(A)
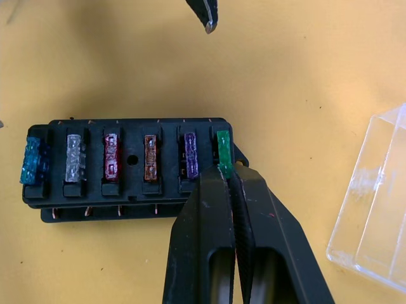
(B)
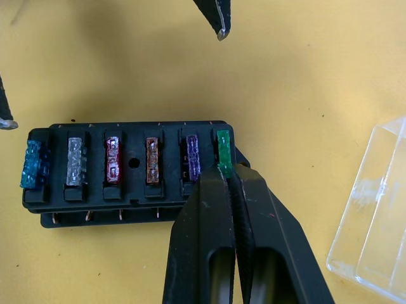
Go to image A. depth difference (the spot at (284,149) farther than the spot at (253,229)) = 78 mm
